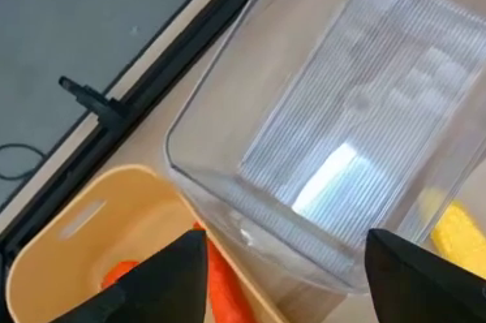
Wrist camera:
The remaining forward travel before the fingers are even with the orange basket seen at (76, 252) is 197 mm.
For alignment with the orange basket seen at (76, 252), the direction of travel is left.
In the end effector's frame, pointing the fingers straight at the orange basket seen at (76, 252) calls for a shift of 147 mm to the left and 113 mm down.
